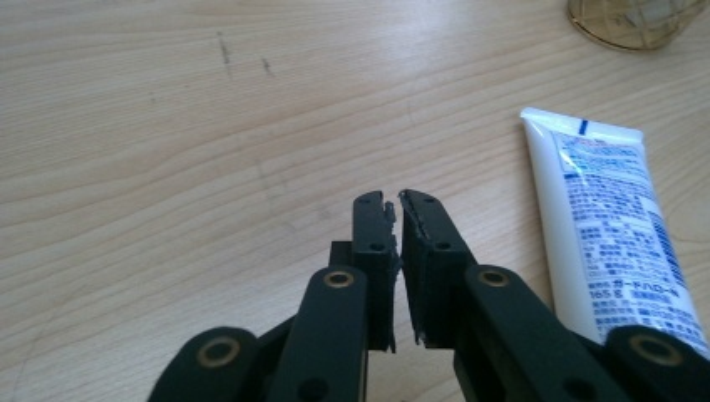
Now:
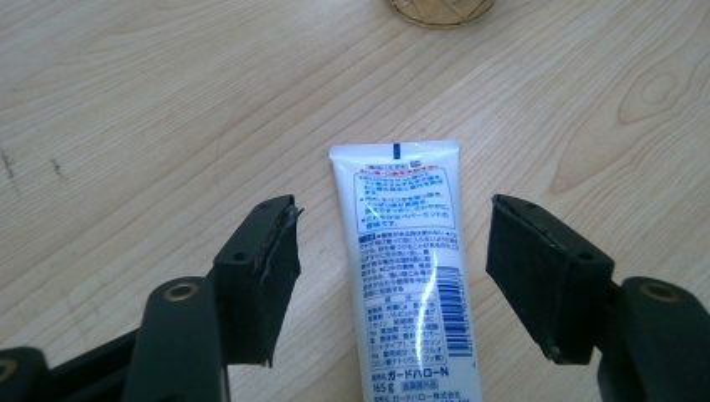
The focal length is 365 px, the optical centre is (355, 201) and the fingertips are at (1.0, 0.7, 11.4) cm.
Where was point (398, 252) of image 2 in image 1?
[610, 191]
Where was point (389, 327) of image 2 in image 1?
[610, 245]
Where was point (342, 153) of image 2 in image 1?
[534, 115]
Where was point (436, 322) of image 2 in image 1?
[658, 252]
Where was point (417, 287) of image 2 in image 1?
[634, 220]
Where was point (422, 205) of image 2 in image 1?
[622, 165]
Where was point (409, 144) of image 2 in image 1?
[596, 124]
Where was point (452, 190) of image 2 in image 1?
[645, 165]
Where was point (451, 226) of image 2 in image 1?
[651, 188]
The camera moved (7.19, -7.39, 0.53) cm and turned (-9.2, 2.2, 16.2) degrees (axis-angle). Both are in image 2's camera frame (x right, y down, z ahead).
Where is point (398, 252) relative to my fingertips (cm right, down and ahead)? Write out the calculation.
Same point in image 1: (610, 191)
Lens distortion: small
Corrected for the turn = (610, 191) rotated by (9.2, -2.2, -16.2) degrees = (577, 63)
Shift in y = 63 - 252 = -189 px
Pixels from centre = 63 - 201 = -138 px
Depth = (focal length * move down - pixels from centre * move ahead) / shift = (365 * (-7.39) - (-138) * 0.53) / (-189) = (-2697.35 - (-73.14)) / (-189) = -2624.21 / (-189) = 13.9 cm
Right of the camera = (x - centre x) * depth / focal length = (398 - 355) * 13.9 / 365 = 1.6 cm
Down from the camera = (y - centre y) * depth / focal length = (252 - 201) * 13.9 / 365 = 1.9 cm
Offset = (right, down, depth) - fingertips = (1.6, 1.9, 13.9) - (1.0, 0.7, 11.4) = (0.6, 1.2, 2.5) cm
Between the fingers? no
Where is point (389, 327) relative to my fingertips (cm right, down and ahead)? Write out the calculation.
Same point in image 1: (610, 245)
Lens distortion: small
Corrected for the turn = (610, 245) rotated by (9.2, -2.2, -16.2) degrees = (586, 117)
Shift in y = 117 - 327 = -210 px
Pixels from centre = 117 - 201 = -84 px
Depth = (focal length * move down - pixels from centre * move ahead) / shift = (365 * (-7.39) - (-84) * 0.53) / (-210) = (-2697.35 - (-44.52)) / (-210) = -2652.83 / (-210) = 12.6 cm
Right of the camera = (x - centre x) * depth / focal length = (389 - 355) * 12.6 / 365 = 1.2 cm
Down from the camera = (y - centre y) * depth / focal length = (327 - 201) * 12.6 / 365 = 4.3 cm
Offset = (right, down, depth) - fingertips = (1.2, 4.3, 12.6) - (1.0, 0.7, 11.4) = (0.2, 3.6, 1.2) cm
Between the fingers? no
